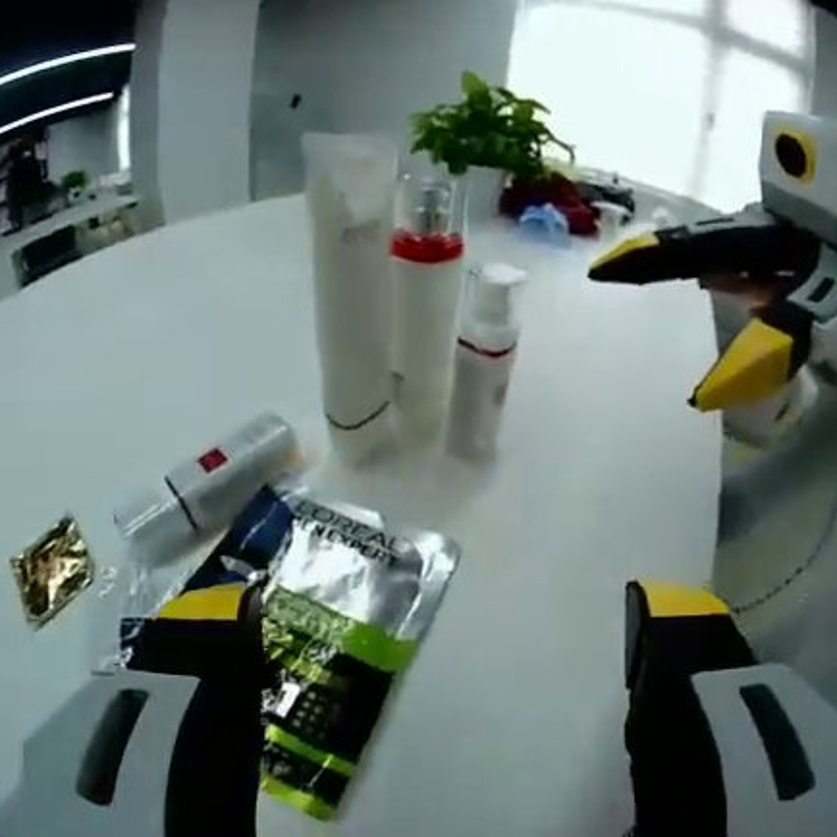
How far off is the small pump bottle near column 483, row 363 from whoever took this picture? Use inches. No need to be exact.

8 in

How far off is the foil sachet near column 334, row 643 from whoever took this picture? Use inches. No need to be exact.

6 in

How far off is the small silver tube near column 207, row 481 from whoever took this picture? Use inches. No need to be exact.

8 in

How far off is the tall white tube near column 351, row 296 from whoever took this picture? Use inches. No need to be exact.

7 in

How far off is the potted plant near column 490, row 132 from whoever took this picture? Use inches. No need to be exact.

29 in

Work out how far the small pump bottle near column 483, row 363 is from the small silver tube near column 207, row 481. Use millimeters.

163 mm

